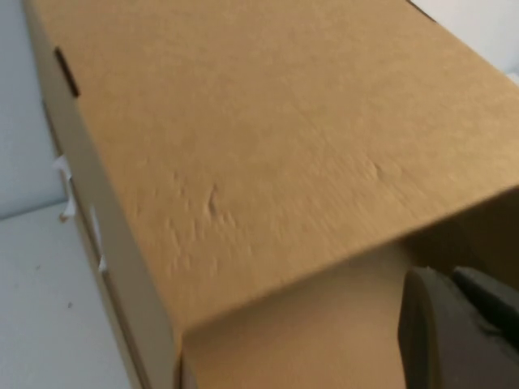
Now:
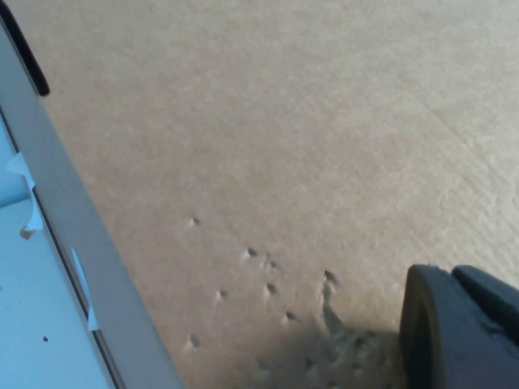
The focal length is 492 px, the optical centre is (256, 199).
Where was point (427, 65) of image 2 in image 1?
[305, 86]
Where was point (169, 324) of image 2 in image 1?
[127, 198]
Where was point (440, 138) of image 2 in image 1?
[300, 126]
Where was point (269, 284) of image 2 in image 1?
[181, 187]
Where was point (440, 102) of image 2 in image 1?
[306, 107]
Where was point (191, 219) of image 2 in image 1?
[146, 156]
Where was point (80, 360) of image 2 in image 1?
[95, 316]
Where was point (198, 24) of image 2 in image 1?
[167, 59]
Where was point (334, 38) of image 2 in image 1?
[250, 69]
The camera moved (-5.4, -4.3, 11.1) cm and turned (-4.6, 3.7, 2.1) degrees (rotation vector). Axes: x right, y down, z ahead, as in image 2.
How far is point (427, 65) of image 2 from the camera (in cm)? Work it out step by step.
Match in image 1: (305, 86)
Lens distortion: small
With the camera's turn undone = (305, 86) rotated by (4.6, -3.7, -2.1) degrees = (269, 43)
Disparity in x = 269 − 427 = -158 px
Pixels from centre = 269 − 256 = 13 px
Depth = (focal length × move right − pixels from centre × move ahead) / disparity = (492 × (-5.4) − 13 × 11.1) / (-158) = (-2656.8 − 144.3) / (-158) = -2801.1 / (-158) = 17.7 cm
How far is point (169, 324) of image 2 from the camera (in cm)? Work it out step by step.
Match in image 1: (127, 198)
Lens distortion: small
With the camera's turn undone = (127, 198) rotated by (4.6, -3.7, -2.1) degrees = (91, 163)
Disparity in y = 163 − 324 = -161 px
Pixels from centre = 163 − 199 = -36 px
Depth = (focal length × move down − pixels from centre × move ahead) / disparity = (492 × (-4.3) − (-36) × 11.1) / (-161) = (-2115.6 − (-399.6)) / (-161) = -1716 / (-161) = 10.7 cm
